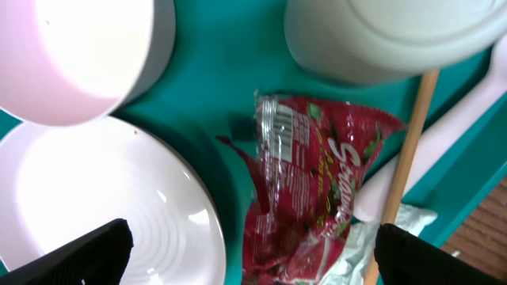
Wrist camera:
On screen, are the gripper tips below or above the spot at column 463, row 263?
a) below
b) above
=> b) above
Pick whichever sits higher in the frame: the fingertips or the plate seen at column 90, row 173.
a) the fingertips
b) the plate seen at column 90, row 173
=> b) the plate seen at column 90, row 173
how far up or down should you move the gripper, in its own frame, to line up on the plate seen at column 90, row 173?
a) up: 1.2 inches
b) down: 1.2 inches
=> b) down: 1.2 inches
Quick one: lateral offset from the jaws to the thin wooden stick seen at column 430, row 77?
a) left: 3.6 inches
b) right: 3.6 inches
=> b) right: 3.6 inches
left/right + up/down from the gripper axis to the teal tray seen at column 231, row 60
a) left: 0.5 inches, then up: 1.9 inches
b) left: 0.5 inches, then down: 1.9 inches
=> a) left: 0.5 inches, then up: 1.9 inches
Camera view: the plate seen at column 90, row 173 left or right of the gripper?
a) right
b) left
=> b) left
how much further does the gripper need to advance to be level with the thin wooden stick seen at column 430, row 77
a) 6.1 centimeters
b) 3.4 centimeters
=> a) 6.1 centimeters
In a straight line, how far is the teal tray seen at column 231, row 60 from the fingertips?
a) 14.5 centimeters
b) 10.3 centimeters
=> b) 10.3 centimeters
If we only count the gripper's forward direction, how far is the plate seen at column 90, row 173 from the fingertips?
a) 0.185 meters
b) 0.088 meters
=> b) 0.088 meters
